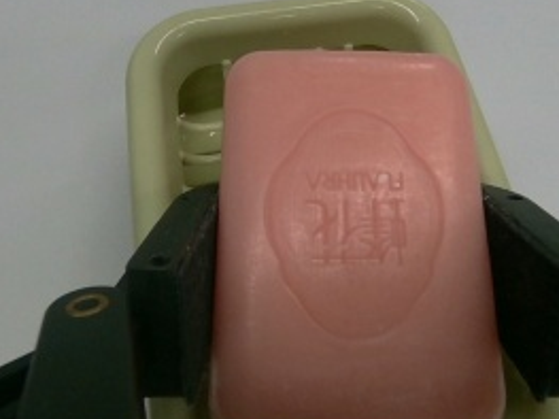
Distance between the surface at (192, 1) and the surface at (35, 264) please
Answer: 10.1 cm.
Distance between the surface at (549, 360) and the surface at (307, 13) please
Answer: 9.8 cm.
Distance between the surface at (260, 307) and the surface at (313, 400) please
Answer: 1.6 cm.
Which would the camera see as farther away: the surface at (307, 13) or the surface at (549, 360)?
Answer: The surface at (307, 13).
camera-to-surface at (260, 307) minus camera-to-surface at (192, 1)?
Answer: -8.9 cm.
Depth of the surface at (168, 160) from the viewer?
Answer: 11.2 cm.
